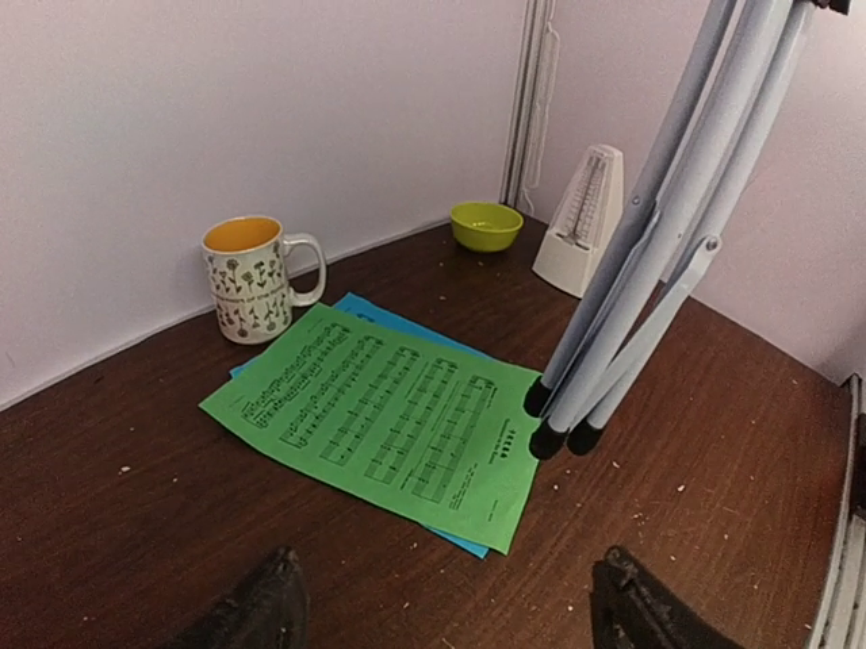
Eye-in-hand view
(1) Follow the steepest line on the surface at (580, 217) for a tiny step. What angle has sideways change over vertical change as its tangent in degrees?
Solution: Roughly 6 degrees.
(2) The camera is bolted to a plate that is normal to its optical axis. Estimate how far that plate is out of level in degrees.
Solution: Roughly 53 degrees.
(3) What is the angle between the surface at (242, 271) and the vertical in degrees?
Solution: Roughly 2 degrees.
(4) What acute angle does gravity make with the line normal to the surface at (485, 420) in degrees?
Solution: Roughly 2 degrees.
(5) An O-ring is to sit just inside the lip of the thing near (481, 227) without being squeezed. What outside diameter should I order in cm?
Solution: Roughly 10.6 cm.
